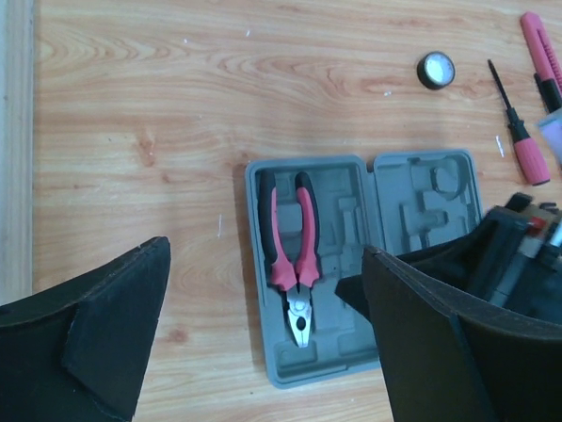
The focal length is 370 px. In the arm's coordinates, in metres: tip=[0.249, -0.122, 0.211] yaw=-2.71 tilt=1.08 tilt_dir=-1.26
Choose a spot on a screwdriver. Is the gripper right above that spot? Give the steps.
Screwdriver: at (529, 156)
Where the gripper would land: (215, 264)
Offset right in the picture: about 0.354 m
Offset up in the picture: about 0.135 m
Picture right, in the arm's axes = (cos(yaw), sin(yaw)) = (cos(-2.71), sin(-2.71)) = (-0.908, -0.418)
Picture up, in the arm's axes = (-sin(yaw), cos(yaw)) = (0.418, -0.908)
Move = offset right * picture right + offset up * picture up = 0.354 * (-0.908, -0.418) + 0.135 * (0.418, -0.908) = (-0.265, -0.271) m
New position = tip + move = (0.249, -0.122) + (-0.265, -0.271) = (-0.016, -0.393) m
Length of the move = sqrt((-0.265)^2 + (-0.271)^2) = 0.379 m
Lined up (within 0.02 m)? 0.379 >= 0.02, so no
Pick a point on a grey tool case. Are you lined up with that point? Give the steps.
Grey tool case: at (412, 203)
Where the gripper would land: (215, 264)
Offset right in the picture: about 0.204 m
Offset up in the picture: about 0.070 m
Picture right, in the arm's axes = (cos(yaw), sin(yaw)) = (cos(-2.71), sin(-2.71)) = (-0.908, -0.418)
Picture up, in the arm's axes = (-sin(yaw), cos(yaw)) = (0.418, -0.908)
Move = offset right * picture right + offset up * picture up = 0.204 * (-0.908, -0.418) + 0.070 * (0.418, -0.908) = (-0.156, -0.149) m
New position = tip + move = (0.249, -0.122) + (-0.156, -0.149) = (0.093, -0.271) m
Length of the move = sqrt((-0.156)^2 + (-0.149)^2) = 0.216 m
Lined up (within 0.02 m)? 0.216 >= 0.02, so no
